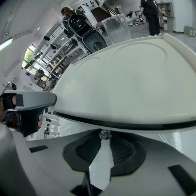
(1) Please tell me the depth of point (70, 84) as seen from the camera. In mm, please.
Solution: Approximately 124 millimetres.
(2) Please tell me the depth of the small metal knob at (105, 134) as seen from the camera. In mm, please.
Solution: Approximately 92 millimetres.
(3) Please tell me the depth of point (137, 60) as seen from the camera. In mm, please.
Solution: Approximately 60 millimetres.
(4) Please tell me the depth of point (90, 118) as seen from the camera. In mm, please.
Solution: Approximately 64 millimetres.
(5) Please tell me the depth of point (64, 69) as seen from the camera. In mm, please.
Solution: Approximately 2249 millimetres.
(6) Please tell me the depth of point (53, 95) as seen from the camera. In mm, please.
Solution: Approximately 118 millimetres.
